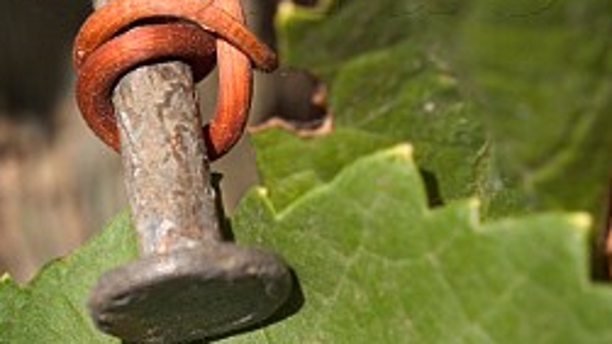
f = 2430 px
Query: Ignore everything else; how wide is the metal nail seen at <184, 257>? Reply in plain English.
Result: Probably around 1.0 cm.
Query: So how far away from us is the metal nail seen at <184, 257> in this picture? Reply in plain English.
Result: About 13.2 cm from the camera.
